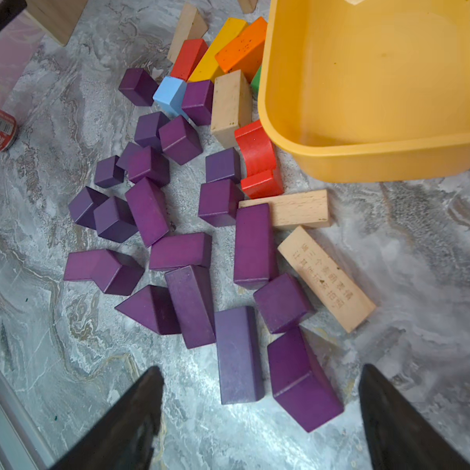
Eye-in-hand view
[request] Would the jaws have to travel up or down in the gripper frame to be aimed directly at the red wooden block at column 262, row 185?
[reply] In the tool frame, pointing straight at the red wooden block at column 262, row 185 requires the gripper to move up.
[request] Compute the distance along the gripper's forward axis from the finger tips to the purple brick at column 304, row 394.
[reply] About 4.2 cm, forward only.
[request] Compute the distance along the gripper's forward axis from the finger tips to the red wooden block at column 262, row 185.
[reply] About 14.5 cm, forward only.
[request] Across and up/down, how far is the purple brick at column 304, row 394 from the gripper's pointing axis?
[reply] To line the gripper up with the purple brick at column 304, row 394 in its own frame, it should move 2.9 cm to the right and 7.0 cm down.
